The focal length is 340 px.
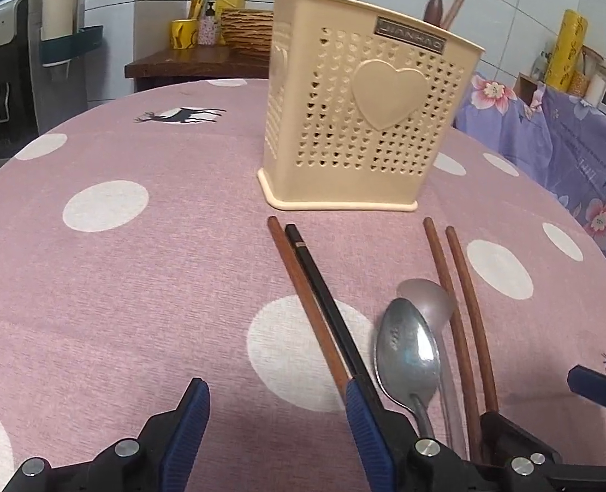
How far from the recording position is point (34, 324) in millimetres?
135

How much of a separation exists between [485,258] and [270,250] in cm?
17.9

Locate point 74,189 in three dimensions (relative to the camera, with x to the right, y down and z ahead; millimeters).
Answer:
(-190, -56, 234)

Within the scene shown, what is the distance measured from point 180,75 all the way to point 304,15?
701 mm

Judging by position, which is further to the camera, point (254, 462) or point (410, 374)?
point (410, 374)

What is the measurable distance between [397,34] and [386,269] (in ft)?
0.505

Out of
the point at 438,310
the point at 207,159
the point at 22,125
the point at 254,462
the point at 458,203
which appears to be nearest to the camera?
the point at 254,462

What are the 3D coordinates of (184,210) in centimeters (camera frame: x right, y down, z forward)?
(-8.4, -2.7, 22.9)

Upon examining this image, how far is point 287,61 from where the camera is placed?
0.594 feet

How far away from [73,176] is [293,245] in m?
0.215

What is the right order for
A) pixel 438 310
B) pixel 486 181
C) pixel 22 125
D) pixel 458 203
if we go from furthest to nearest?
pixel 22 125 > pixel 486 181 > pixel 458 203 > pixel 438 310

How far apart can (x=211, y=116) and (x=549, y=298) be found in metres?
0.412

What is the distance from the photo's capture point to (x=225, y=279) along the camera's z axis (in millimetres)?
185

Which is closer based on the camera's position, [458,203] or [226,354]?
[226,354]

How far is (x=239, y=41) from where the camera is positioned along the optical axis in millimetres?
741

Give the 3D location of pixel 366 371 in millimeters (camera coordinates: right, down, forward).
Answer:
(31, 59, 150)

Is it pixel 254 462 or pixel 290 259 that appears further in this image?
pixel 290 259

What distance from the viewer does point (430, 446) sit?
67 millimetres

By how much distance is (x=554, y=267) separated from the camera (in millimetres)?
278

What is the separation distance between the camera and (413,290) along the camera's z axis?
200 mm

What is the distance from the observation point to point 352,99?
200 mm

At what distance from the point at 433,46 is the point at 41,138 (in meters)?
0.428

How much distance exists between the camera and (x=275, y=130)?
22.3 cm
